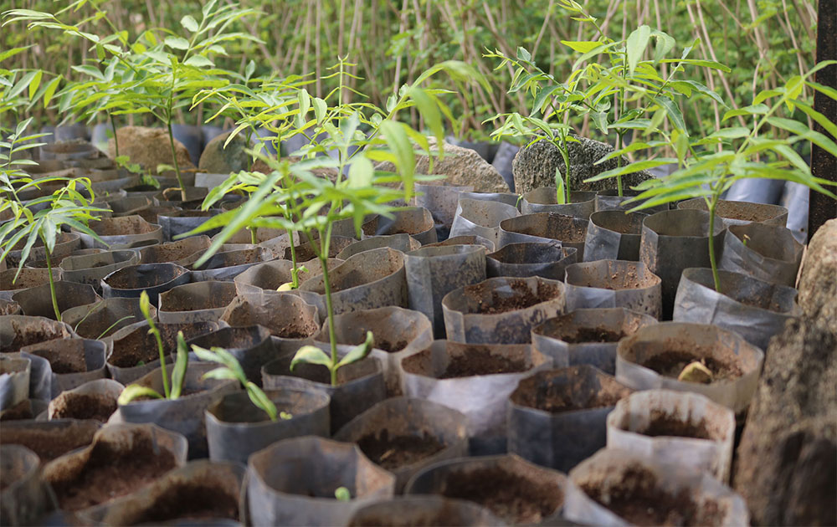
camera range to the plant stem near (51, 282) (cm) = 113.6
the young plant near (175, 371) width (real) (cm) = 5.2
distance the rock near (581, 166) to the plant stem near (51, 282) (cm) = 63.8
dist the weathered plastic near (691, 350) to the young plant near (175, 371) (cm) = 42.0
